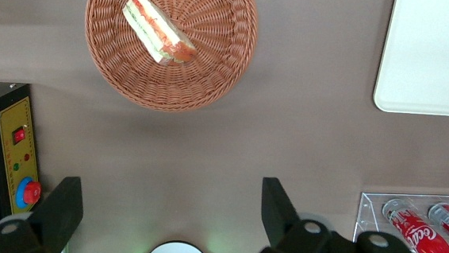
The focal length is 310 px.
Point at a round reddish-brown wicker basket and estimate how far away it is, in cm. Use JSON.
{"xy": [211, 72], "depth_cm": 57.6}
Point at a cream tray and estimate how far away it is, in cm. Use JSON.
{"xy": [417, 44], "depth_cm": 56.9}
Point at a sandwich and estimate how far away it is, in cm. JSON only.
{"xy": [158, 36], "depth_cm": 46.7}
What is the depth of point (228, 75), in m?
0.550
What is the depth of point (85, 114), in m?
0.622
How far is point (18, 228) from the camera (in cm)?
10.6
